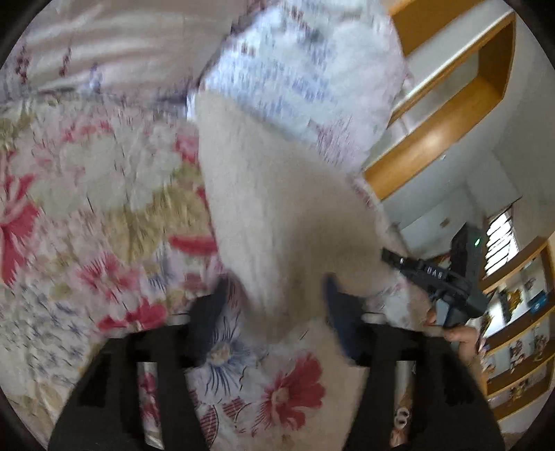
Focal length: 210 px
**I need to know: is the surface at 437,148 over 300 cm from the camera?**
no

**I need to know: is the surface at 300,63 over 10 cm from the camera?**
yes

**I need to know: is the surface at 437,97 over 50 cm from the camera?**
yes

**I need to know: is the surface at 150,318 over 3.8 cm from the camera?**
yes

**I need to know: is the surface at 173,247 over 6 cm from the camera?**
yes

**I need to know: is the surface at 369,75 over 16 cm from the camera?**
yes

